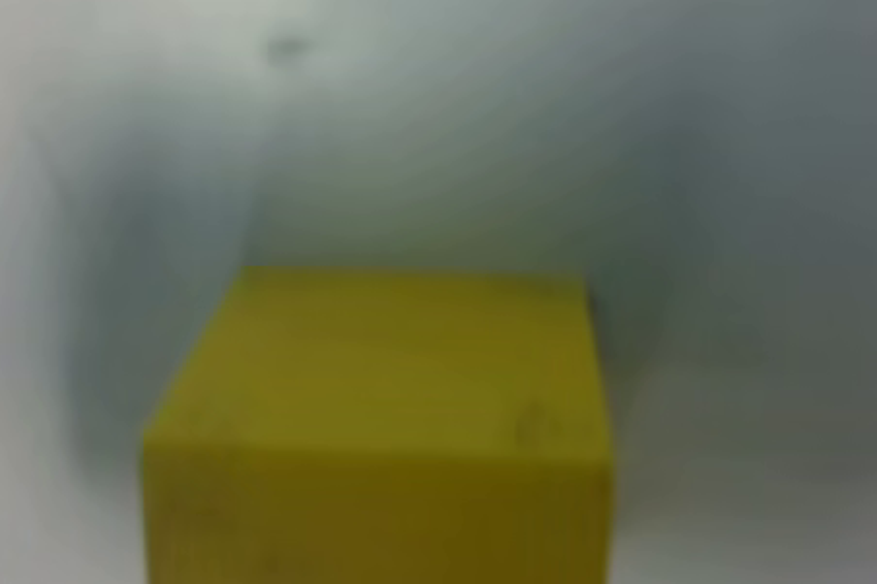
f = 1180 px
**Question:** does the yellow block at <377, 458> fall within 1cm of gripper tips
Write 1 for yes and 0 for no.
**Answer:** 0

